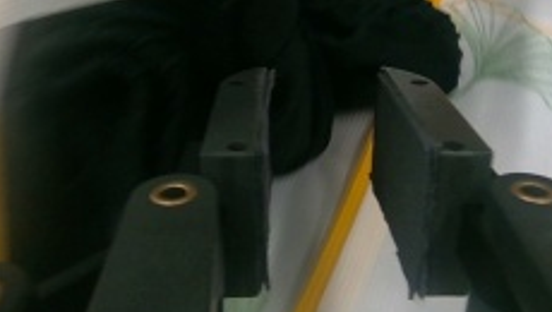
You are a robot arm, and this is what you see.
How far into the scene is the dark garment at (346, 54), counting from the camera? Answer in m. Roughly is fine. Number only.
0.15
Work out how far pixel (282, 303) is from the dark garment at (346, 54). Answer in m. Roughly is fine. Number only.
0.07
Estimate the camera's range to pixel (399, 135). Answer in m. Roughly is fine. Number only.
0.09
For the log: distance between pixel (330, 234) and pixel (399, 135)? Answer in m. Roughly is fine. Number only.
0.07
